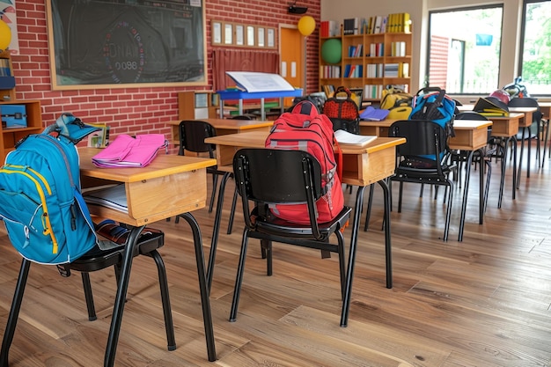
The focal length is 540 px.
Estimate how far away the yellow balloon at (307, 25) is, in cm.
893.8
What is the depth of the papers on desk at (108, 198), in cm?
199.7
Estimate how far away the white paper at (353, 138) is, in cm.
268.6
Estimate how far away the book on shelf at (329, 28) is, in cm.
955.5
